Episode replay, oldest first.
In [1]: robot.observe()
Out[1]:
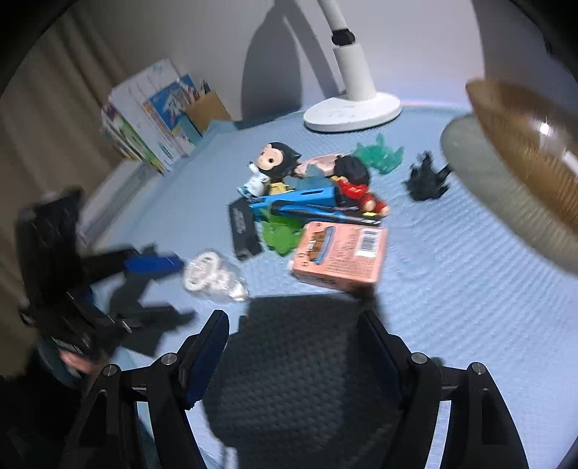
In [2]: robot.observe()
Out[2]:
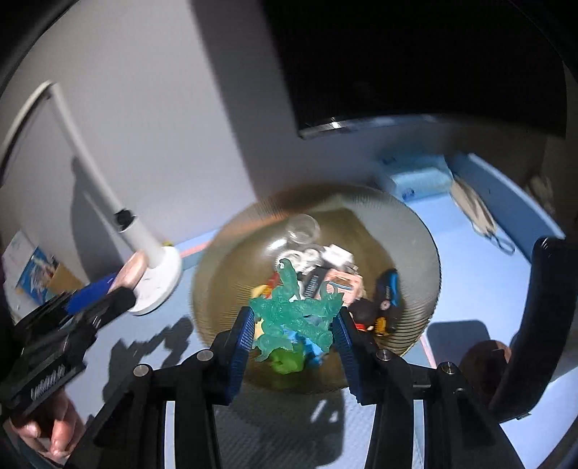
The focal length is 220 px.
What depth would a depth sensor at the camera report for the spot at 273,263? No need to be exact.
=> 32 centimetres
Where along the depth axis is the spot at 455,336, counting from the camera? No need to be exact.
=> 19 centimetres
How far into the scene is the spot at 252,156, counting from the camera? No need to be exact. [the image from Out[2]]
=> 36 centimetres
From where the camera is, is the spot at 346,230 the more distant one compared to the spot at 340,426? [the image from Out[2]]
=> yep
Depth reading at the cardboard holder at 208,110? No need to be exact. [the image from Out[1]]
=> 45 centimetres
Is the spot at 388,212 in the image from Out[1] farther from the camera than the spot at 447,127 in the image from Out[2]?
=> nope
